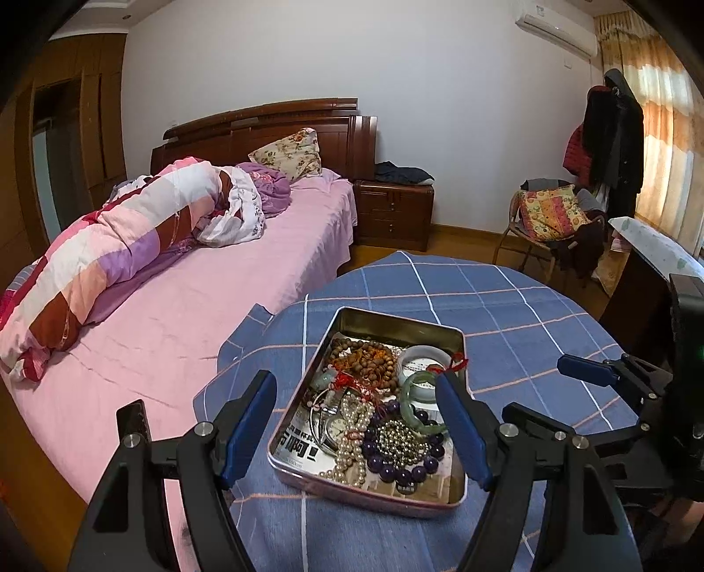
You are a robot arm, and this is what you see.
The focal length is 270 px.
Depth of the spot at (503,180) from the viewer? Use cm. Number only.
183.2
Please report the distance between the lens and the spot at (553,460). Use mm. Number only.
62
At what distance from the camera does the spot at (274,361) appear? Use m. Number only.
0.296
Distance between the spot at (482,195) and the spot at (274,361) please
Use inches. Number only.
88.0
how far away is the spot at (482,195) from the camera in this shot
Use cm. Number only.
194.7
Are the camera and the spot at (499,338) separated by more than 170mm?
Yes
